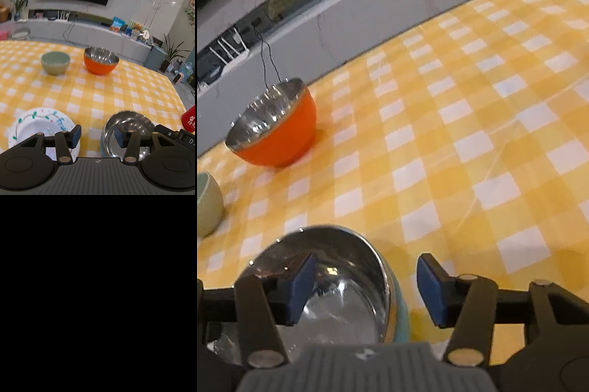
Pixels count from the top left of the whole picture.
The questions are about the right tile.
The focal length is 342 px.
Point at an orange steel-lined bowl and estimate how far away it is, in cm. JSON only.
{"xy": [277, 128], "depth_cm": 34.9}
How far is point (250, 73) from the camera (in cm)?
159.2
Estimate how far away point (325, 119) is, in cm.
44.0
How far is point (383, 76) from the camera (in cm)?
43.7
